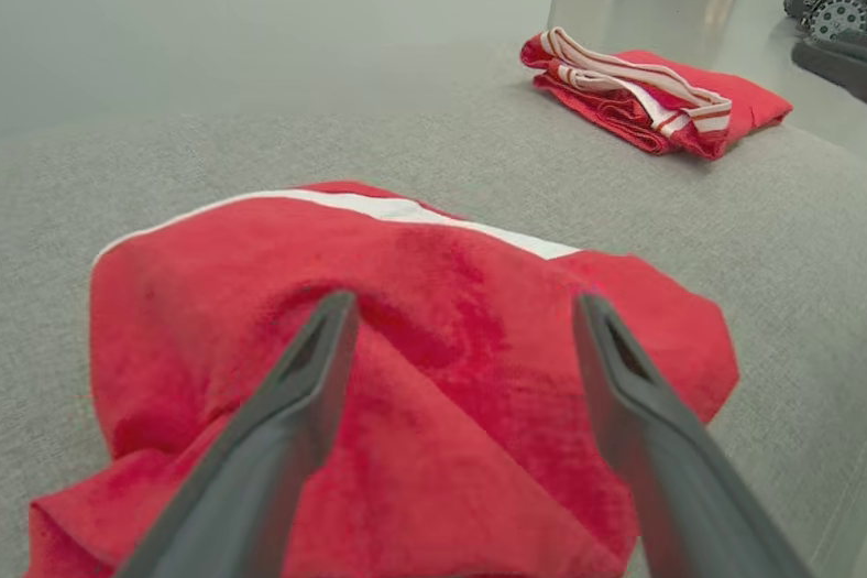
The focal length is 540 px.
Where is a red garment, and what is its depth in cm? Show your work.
Location: (673, 107)
Endpoints: (637, 147), (662, 59)
Size in the image = sqrt((662 - 637)**2 + (147 - 59)**2) = 91 px
True size ~ 6.8 cm
Depth = focal length * true size / size in the image = 540 * 6.8 / 91 = 40.4 cm
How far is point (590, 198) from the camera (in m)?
0.323
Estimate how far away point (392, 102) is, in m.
0.399
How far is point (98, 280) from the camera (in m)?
0.151
